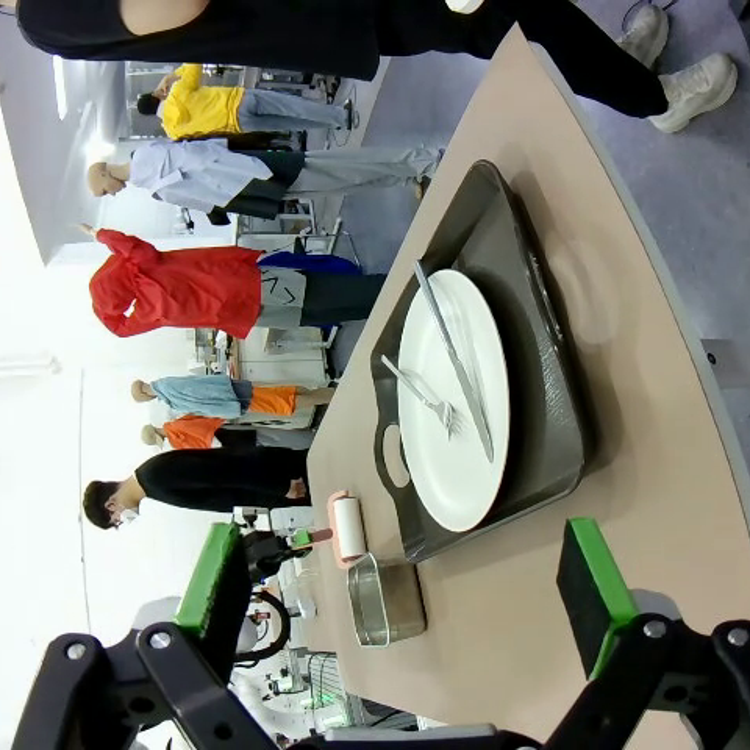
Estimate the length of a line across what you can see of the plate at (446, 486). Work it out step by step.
Real size ≈ 25.2 cm
Opposite edges: (453, 271), (453, 530)
Size in the image = 530 - 271 = 259 px
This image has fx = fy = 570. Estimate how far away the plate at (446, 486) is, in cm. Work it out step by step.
Distance from the camera = focal length · real size / size in the image = 570 · 25.2 / 259 = 55.5 cm
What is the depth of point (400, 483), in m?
0.764
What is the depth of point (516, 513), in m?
0.444
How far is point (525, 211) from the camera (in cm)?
45.1
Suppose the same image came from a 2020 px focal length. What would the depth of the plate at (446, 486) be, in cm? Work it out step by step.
Distance from the camera = focal length · real size / size in the image = 2020 · 25.2 / 259 = 196.5 cm
